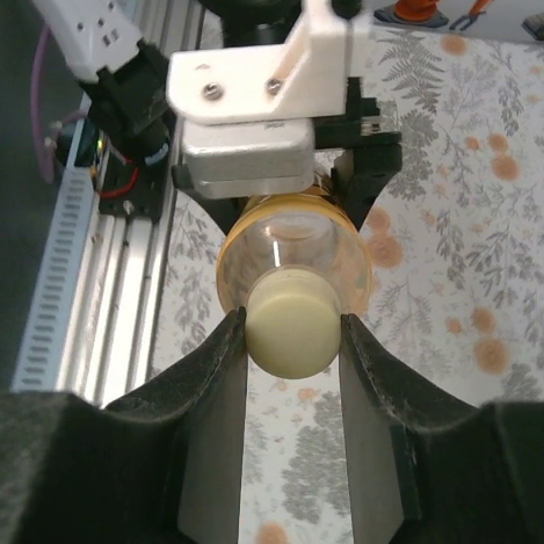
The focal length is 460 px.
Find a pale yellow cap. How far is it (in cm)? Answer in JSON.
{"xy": [290, 324], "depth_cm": 13.2}
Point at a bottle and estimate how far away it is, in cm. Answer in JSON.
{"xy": [232, 266], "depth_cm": 17.0}
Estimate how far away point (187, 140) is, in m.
0.14
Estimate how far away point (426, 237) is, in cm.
56.9
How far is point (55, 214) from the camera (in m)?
0.52
